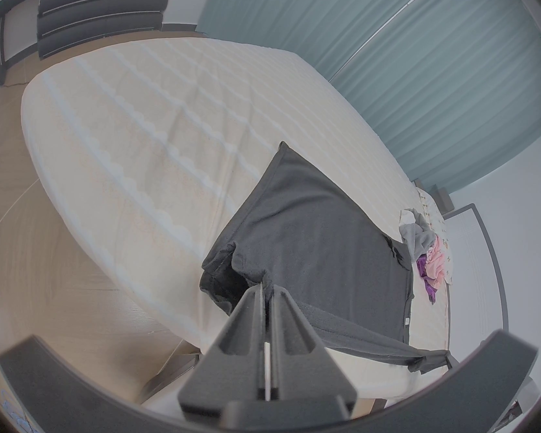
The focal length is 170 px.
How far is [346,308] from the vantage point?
0.262 meters

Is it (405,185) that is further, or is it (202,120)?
(405,185)

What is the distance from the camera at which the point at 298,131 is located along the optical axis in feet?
1.305

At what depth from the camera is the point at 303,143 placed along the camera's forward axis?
1.277 ft

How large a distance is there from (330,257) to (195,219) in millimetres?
229

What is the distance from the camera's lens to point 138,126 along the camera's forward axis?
0.590 feet

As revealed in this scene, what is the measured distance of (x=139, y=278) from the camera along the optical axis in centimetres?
14.1

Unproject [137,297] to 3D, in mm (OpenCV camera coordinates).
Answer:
(-139, 88, 139)

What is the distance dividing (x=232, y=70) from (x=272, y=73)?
20.7 cm

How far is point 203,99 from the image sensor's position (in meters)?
0.266

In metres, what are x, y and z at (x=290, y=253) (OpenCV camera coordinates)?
(0.030, 0.054, 0.245)

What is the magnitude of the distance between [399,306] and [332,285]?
31.4cm

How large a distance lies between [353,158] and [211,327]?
0.619 m

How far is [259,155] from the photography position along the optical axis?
11.41 inches

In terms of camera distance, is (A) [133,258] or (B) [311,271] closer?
(A) [133,258]

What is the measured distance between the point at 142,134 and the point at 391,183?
3.180ft

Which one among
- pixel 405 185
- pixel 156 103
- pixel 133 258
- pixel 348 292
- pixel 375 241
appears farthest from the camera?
pixel 405 185

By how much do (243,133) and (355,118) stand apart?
3.156ft

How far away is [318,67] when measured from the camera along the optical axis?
41.97 inches

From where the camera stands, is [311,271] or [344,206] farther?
[344,206]

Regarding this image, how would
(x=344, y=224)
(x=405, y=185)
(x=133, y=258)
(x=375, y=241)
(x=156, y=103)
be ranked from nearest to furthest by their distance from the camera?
(x=133, y=258) → (x=156, y=103) → (x=344, y=224) → (x=375, y=241) → (x=405, y=185)

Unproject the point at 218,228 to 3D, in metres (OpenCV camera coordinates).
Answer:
(-0.064, 0.015, 0.203)

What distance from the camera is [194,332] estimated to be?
0.524ft
